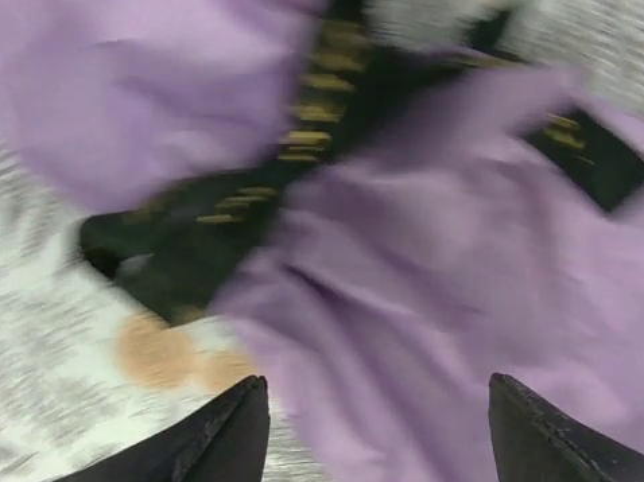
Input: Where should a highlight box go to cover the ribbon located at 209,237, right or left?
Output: left
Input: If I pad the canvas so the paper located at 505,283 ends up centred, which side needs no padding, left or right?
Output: left
